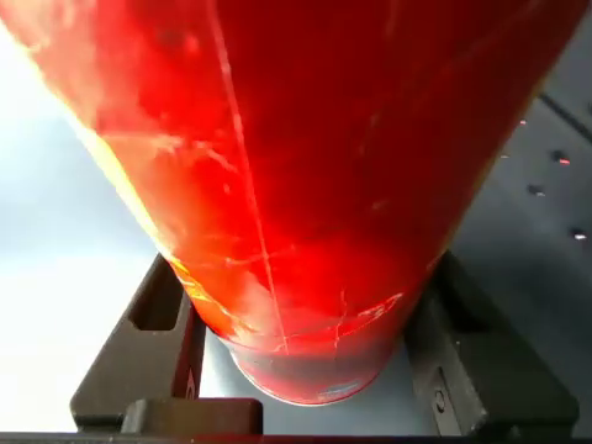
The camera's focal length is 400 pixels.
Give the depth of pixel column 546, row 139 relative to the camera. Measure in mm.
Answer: ~176 millimeters.
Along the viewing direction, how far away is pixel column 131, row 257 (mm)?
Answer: ~231 millimeters.
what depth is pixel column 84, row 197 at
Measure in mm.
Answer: ~258 millimeters.
